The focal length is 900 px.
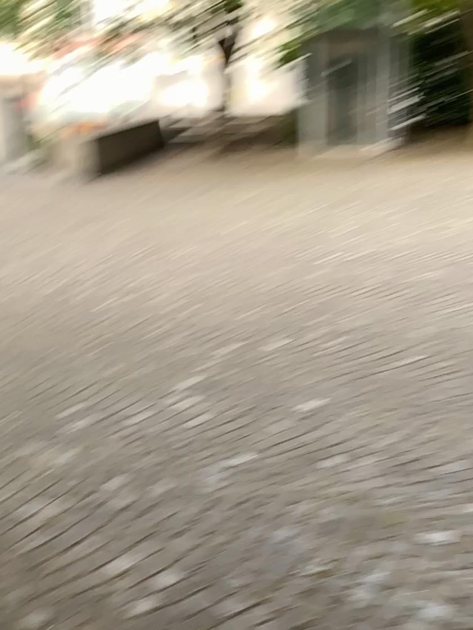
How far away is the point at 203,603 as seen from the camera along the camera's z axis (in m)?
2.88

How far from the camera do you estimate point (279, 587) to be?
294 cm

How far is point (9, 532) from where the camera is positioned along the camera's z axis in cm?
349

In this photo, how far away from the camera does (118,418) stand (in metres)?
4.66

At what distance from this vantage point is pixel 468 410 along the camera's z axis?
4317 millimetres

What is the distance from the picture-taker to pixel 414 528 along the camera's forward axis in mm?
3229

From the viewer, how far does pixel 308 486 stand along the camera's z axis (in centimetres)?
367

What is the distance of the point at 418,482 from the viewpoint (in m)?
3.60
